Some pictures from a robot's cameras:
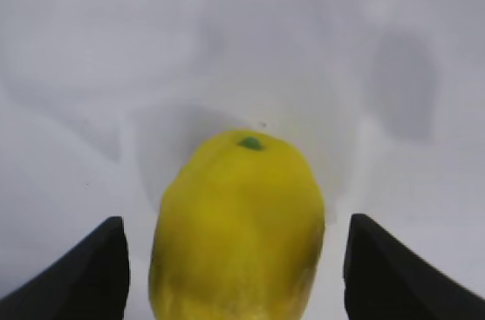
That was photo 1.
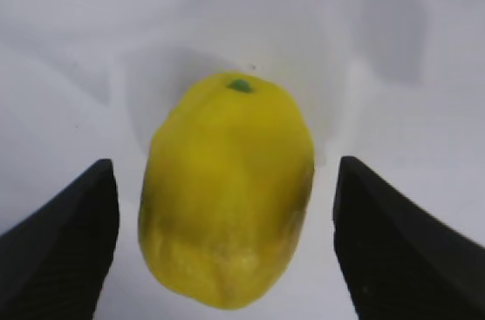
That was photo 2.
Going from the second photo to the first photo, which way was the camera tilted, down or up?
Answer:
up
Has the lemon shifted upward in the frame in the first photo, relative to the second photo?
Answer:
no
